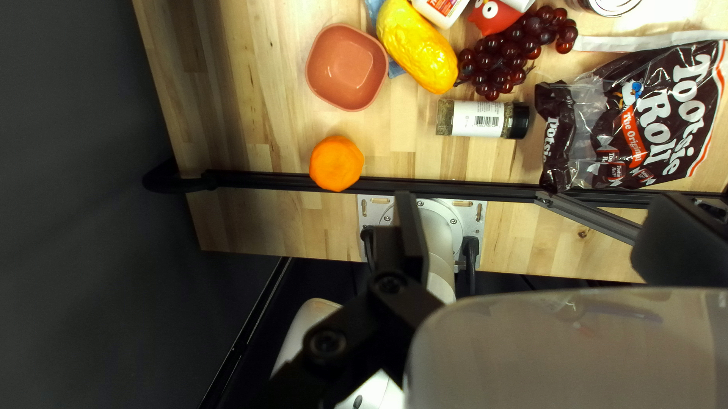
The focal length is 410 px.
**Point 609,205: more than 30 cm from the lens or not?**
Yes

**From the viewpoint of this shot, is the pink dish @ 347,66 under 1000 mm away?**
Yes

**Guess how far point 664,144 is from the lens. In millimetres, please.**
446 mm

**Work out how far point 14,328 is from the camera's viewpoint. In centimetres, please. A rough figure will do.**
42 cm

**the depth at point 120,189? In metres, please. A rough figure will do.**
0.56 m

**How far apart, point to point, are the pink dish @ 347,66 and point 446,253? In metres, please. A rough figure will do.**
0.26 m

